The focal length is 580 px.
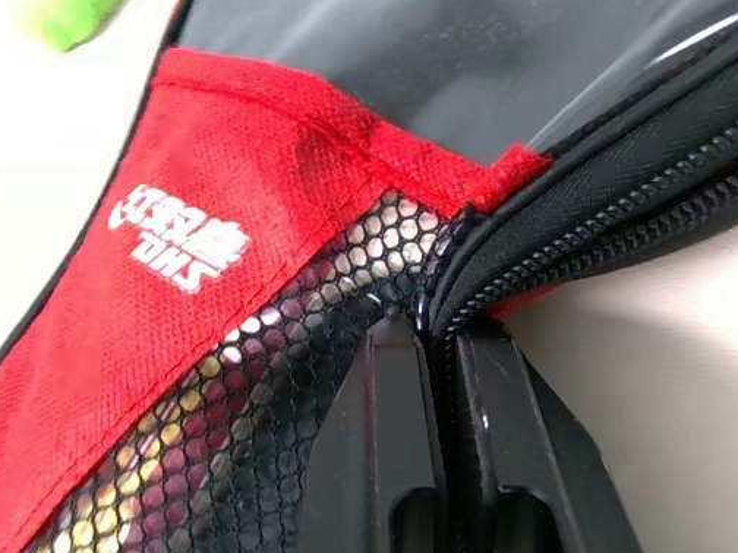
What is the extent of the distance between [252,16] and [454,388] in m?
0.121

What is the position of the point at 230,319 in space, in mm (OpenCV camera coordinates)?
(-25, 8, 105)

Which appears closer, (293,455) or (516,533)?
(516,533)

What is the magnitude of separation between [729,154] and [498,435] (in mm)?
47

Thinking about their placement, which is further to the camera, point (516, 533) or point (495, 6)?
point (495, 6)

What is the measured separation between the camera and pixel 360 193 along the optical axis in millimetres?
105

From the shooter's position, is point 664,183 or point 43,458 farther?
point 43,458

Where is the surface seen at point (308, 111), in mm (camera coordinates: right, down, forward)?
(-12, -33, 115)

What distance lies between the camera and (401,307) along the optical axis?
95 mm

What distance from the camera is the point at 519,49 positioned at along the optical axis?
0.108 m

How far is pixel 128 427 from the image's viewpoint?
10.7cm

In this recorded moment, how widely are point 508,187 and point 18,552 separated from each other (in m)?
0.114

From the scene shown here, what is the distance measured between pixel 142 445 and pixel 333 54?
0.089 m

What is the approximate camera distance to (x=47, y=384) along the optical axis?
12.8 centimetres

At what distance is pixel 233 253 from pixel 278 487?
0.043 metres

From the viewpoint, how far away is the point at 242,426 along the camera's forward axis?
0.330 ft

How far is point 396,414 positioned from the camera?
0.068m

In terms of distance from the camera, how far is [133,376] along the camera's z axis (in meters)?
0.110

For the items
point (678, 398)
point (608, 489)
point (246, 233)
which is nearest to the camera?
point (608, 489)

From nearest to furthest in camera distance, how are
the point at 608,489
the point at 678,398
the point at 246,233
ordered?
the point at 608,489, the point at 678,398, the point at 246,233

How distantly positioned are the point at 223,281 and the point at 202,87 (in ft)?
0.177

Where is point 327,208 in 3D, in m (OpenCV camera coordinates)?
(-0.008, -0.012, 0.106)

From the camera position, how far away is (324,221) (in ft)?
0.345
